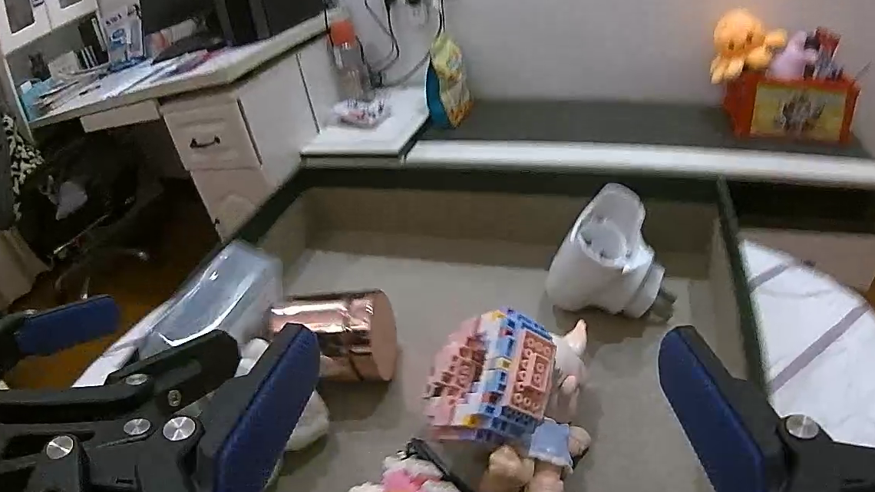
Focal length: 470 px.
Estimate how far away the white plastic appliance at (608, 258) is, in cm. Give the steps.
Physical size ≈ 6.5 cm
Edges: (603, 311), (617, 184)
Size in pixels = √((617 − 603)² + (311 − 184)²) = 128 px
Depth = focal length × physical size ÷ size in pixels = 470 × 6.5 ÷ 128 = 23.9 cm
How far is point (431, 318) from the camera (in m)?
0.253
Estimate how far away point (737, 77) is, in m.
0.964
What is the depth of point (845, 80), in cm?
85.5
